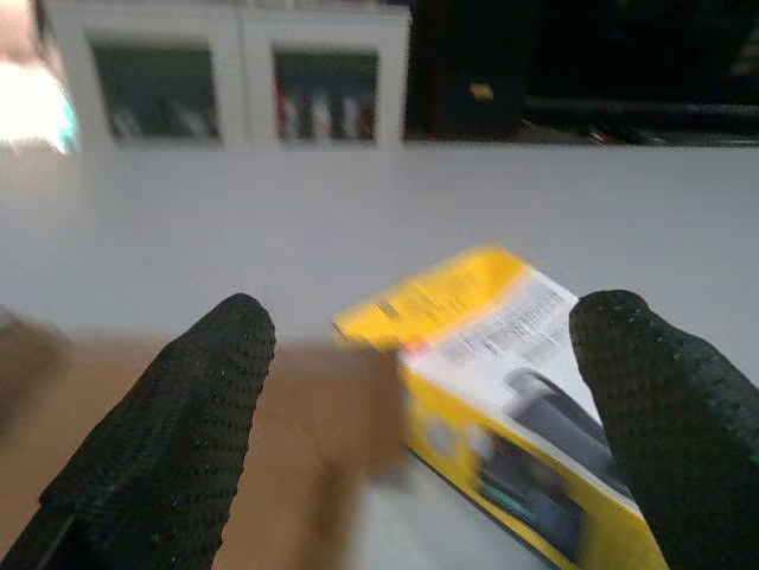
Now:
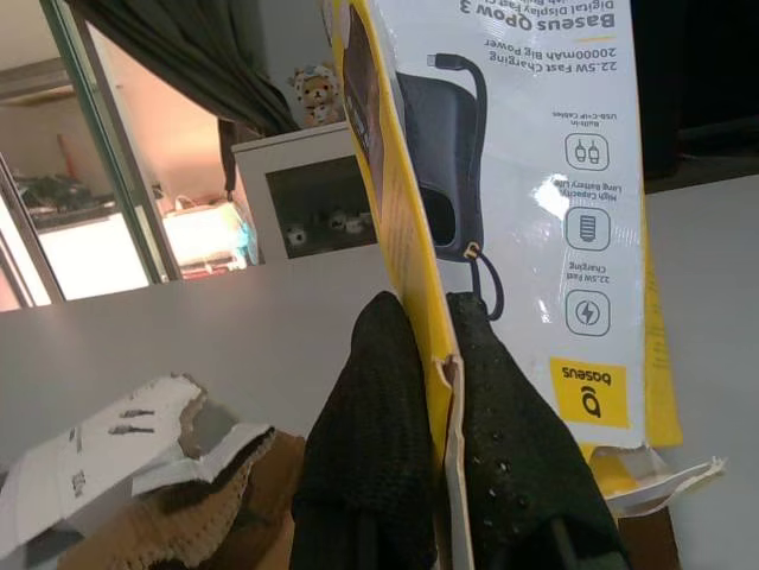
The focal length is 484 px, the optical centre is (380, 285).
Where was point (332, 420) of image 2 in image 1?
on the gripper
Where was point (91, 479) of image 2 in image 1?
out of view
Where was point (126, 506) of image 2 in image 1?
out of view
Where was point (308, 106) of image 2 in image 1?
out of view
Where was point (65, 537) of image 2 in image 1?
out of view
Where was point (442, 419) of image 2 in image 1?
on the gripper
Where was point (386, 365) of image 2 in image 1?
on the gripper
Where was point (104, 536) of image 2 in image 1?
out of view
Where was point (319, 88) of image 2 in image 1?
out of view
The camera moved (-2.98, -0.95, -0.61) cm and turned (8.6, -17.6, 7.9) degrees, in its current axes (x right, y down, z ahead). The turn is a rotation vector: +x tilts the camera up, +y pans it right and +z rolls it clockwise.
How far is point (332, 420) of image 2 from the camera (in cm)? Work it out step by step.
Match in image 1: it moves with the camera, so can't triangulate
Depth: about 6.7 cm
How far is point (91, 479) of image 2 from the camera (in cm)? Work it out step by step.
Match in image 1: out of view, so can't triangulate
Depth: about 27.8 cm
